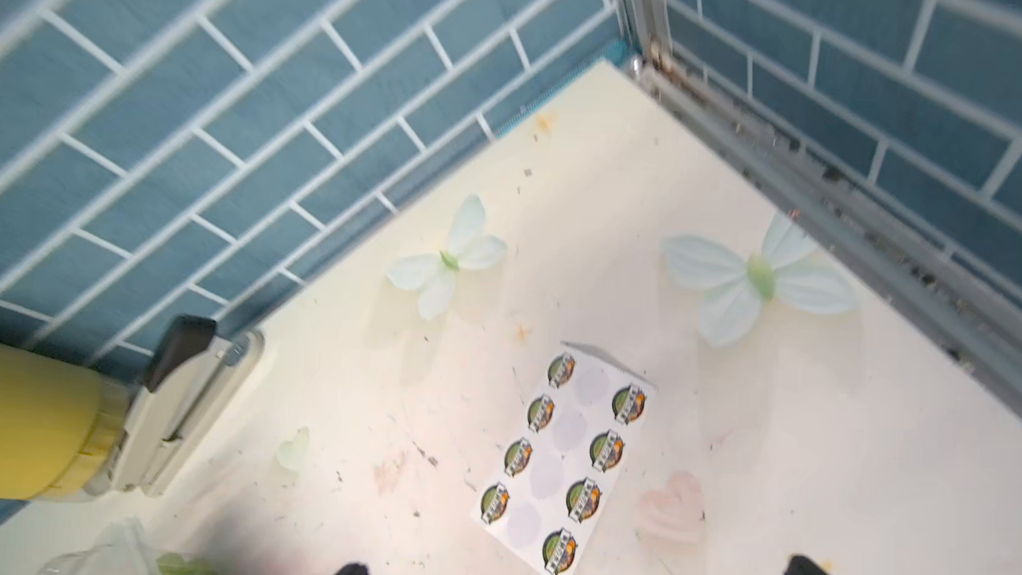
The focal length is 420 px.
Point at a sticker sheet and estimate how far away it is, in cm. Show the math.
Position in the image: (549, 488)
Endpoints: (512, 434), (613, 487)
Apparent span = sqrt((613 - 512)^2 + (487 - 434)^2) = 114 px
Real span: about 7.5 cm
Depth = focal length * real span / apparent span = 420 * 7.5 / 114 = 27.6 cm
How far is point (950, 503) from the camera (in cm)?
19.4
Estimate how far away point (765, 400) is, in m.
0.240
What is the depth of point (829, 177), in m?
0.306
